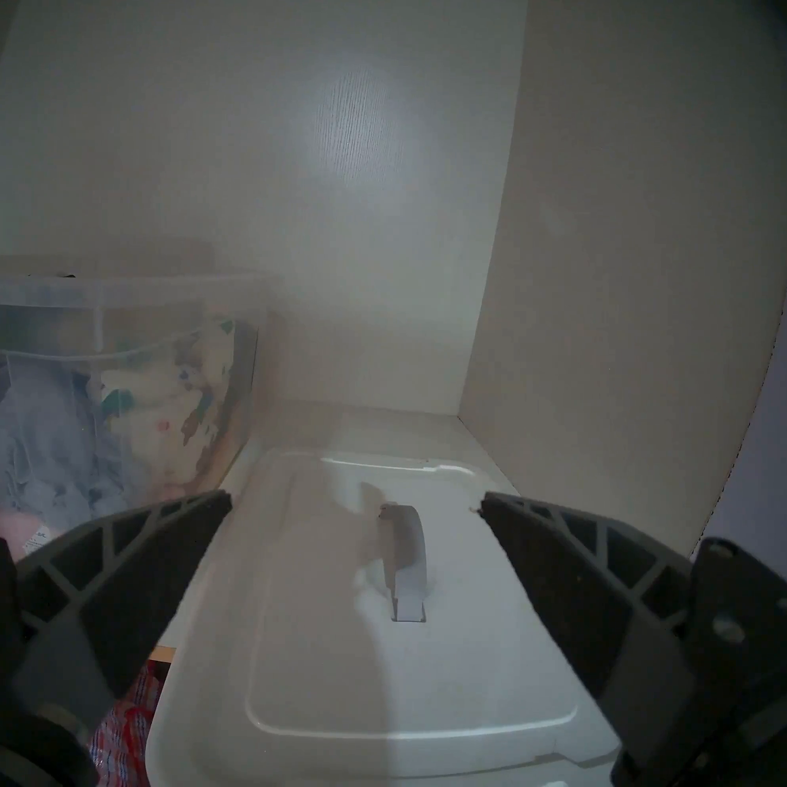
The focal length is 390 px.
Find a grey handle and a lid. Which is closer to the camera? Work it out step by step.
Grey handle: at (408, 534), depth ≈ 30.7 cm
Lid: at (298, 678), depth ≈ 21.6 cm
Compare the depths: 21.6 < 30.7
Closer to the camera: lid
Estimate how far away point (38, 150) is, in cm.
55.6
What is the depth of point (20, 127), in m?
0.536
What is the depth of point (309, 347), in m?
0.704
